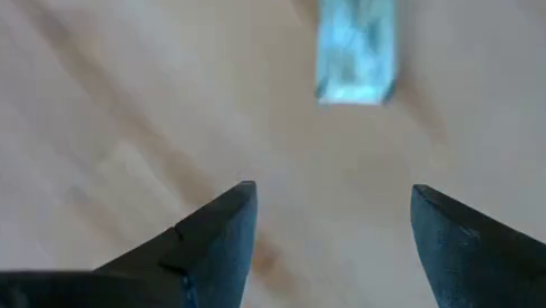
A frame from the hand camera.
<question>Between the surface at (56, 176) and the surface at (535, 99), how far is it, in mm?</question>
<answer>around 213 millimetres</answer>
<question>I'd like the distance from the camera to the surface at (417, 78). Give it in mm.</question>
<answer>around 150 millimetres</answer>
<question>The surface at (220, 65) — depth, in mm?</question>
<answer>around 156 millimetres</answer>
